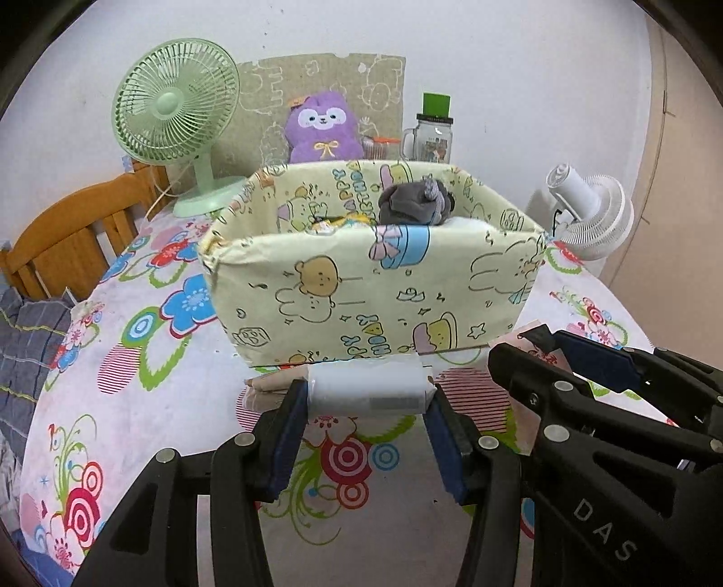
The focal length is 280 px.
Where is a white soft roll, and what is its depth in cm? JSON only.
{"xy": [392, 386], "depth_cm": 10.7}
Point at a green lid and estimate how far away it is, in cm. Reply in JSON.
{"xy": [435, 104], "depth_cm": 38.7}
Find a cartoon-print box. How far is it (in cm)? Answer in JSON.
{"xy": [307, 278], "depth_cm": 12.6}
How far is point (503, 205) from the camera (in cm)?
16.8
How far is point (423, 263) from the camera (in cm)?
13.1
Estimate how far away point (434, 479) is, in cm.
13.0
